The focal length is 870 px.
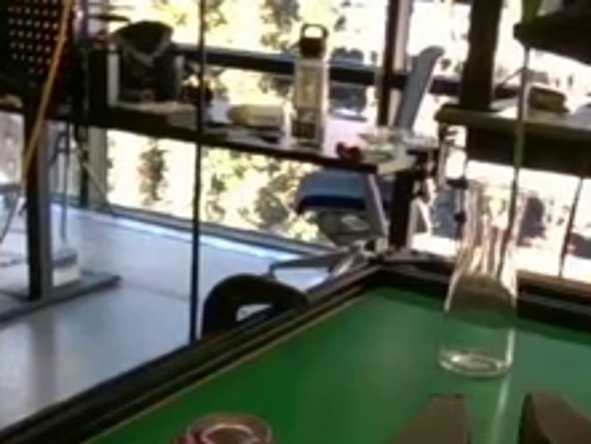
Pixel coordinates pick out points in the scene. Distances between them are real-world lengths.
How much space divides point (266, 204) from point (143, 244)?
62.0 centimetres

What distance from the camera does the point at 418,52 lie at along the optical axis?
3327 millimetres

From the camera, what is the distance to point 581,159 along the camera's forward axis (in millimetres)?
1052

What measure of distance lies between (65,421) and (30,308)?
270.2cm

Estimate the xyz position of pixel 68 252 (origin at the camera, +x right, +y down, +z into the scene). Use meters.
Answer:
(-0.861, 0.126, 3.493)

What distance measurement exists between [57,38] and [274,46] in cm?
150.2

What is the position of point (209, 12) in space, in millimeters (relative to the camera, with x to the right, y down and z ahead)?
(-338, -868, 3758)

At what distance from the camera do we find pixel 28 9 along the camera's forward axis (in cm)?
240.9

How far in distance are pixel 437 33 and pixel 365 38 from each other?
0.986ft

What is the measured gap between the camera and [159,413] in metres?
0.54

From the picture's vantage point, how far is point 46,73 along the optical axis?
2394 millimetres

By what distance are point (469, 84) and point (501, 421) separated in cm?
69.2

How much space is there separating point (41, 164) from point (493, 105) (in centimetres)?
208.0

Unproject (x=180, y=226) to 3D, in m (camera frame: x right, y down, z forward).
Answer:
(-0.506, 0.025, 4.066)

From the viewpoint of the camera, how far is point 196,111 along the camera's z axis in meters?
2.41

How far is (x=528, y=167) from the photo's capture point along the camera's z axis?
3.623 ft

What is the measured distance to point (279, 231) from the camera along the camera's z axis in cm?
369.4

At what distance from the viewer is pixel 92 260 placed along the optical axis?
3682mm
